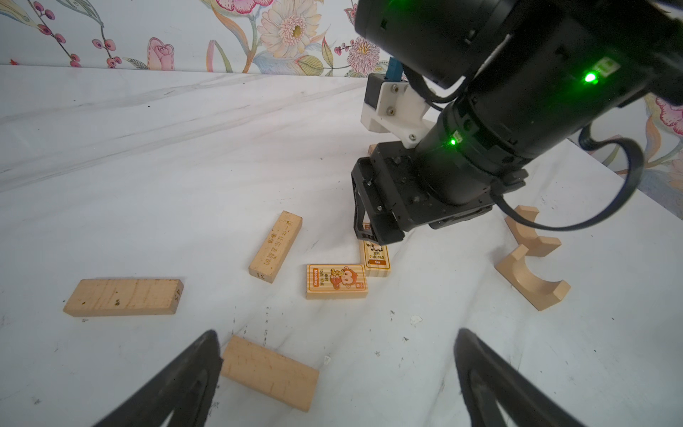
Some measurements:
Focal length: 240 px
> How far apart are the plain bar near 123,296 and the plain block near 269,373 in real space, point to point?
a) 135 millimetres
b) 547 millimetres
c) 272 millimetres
a)
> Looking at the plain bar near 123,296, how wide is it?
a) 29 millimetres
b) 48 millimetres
a)
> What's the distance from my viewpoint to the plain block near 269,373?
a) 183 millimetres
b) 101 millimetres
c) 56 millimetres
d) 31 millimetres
a)
